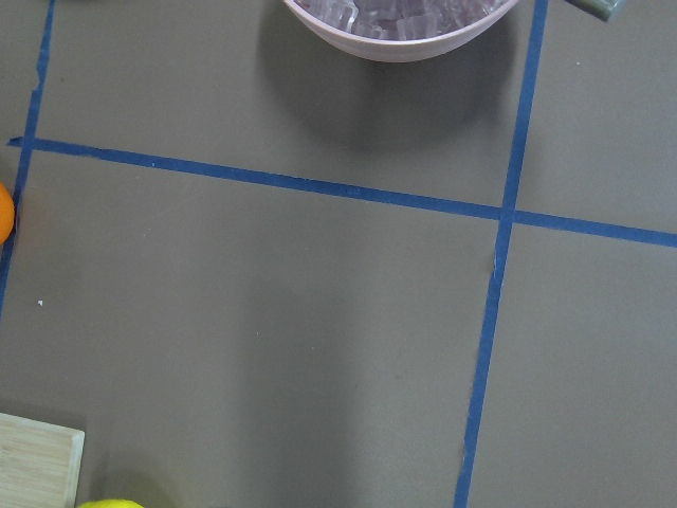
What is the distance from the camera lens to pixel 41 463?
1.335 ft

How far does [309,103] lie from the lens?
402mm

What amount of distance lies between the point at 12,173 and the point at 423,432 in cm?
41.0

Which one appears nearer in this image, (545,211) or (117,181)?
(545,211)

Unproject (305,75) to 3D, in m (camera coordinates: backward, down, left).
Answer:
(-0.403, -0.146, 0.028)

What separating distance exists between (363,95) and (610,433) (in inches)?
13.01

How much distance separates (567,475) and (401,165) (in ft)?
0.906

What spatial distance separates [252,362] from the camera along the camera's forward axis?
400mm

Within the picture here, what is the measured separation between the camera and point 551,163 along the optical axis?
387 mm

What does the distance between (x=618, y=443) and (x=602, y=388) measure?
1.73 inches

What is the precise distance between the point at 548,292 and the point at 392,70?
21.7 centimetres

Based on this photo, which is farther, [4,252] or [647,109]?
[4,252]

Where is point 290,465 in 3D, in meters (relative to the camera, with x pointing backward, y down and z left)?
(-0.396, 0.173, 0.039)

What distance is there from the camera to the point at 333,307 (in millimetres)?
396

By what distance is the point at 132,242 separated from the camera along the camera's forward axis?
41.0 cm

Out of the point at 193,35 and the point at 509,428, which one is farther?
the point at 193,35

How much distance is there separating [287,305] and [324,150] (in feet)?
0.427

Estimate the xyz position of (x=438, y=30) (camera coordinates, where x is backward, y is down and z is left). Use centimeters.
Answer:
(-35.8, -16.3, -7.3)

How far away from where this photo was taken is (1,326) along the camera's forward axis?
0.417 m

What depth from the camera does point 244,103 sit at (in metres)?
0.406

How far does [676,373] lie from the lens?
376 mm
